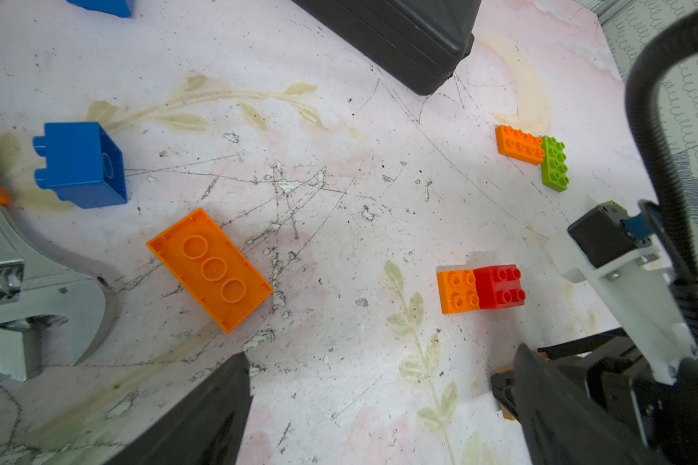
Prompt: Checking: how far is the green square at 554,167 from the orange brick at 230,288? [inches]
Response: 14.0in.

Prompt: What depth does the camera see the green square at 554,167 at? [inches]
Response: 13.2in.

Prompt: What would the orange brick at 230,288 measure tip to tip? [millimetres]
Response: 63mm.

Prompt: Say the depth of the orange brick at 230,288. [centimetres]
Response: 15.8cm.

